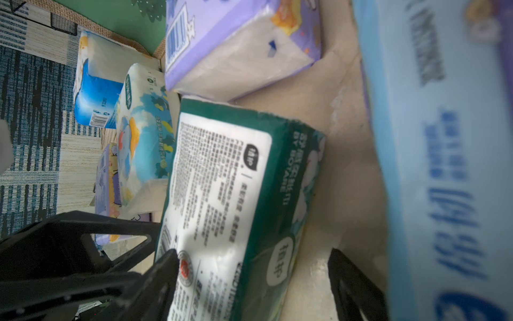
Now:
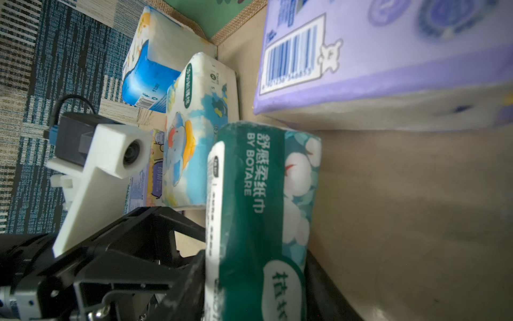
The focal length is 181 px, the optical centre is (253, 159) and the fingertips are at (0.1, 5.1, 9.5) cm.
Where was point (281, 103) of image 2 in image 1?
[178, 73]
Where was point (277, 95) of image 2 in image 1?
[173, 67]
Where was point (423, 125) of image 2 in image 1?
[276, 68]
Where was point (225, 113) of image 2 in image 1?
[167, 107]
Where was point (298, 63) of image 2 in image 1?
[179, 40]
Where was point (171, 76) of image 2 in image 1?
[116, 88]
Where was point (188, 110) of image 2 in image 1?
[130, 110]
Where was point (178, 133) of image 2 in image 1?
[125, 133]
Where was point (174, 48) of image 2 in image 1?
[115, 64]
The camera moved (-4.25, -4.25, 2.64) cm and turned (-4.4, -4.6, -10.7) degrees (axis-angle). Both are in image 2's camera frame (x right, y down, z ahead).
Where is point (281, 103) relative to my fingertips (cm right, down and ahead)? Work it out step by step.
In image 1: (178, 73)
Lens distortion: small
With the camera's turn undone = (178, 73) rotated by (4.4, 4.6, 10.7) degrees = (210, 46)
Parallax in x = 210 - 281 = -71 px
Pixels from centre = 210 - 253 = -43 px
Depth = (focal length * move right - pixels from centre * move ahead) / parallax = (181 * (-4.25) - (-43) * 2.64) / (-71) = (-769.25 - (-113.52)) / (-71) = -655.73 / (-71) = 9.2 cm
Right of the camera: about 1.4 cm
Down from the camera: about -2.6 cm
Offset = (right, down, depth) - fingertips = (1.4, -2.6, 9.2) - (0.1, 5.1, 9.5) = (1.3, -7.7, -0.3) cm
Between the fingers? no
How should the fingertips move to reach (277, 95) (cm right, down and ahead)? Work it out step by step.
In image 1: (173, 67)
Lens distortion: small
With the camera's turn undone = (173, 67) rotated by (4.4, 4.6, 10.7) degrees = (206, 39)
Parallax in x = 206 - 277 = -71 px
Pixels from centre = 206 - 253 = -47 px
Depth = (focal length * move right - pixels from centre * move ahead) / parallax = (181 * (-4.25) - (-47) * 2.64) / (-71) = (-769.25 - (-124.08)) / (-71) = -645.17 / (-71) = 9.1 cm
Right of the camera: about 1.2 cm
Down from the camera: about -3.0 cm
Offset = (right, down, depth) - fingertips = (1.2, -3.0, 9.1) - (0.1, 5.1, 9.5) = (1.1, -8.1, -0.4) cm
Between the fingers? no
